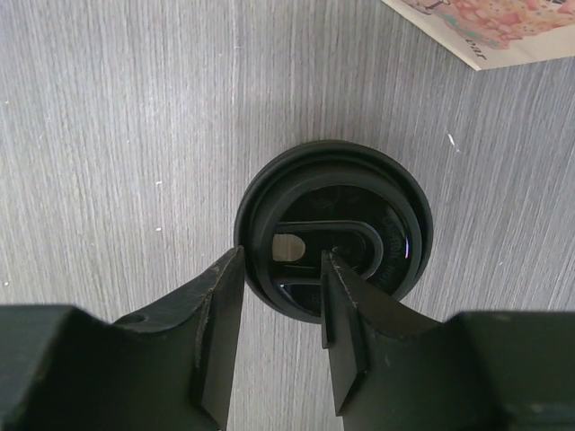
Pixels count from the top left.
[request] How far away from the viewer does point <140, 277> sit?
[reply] 26.5cm
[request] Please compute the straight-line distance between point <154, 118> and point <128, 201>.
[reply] 6.1cm
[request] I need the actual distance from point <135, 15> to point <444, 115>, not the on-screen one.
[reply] 20.4cm
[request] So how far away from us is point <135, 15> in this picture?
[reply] 20.6cm
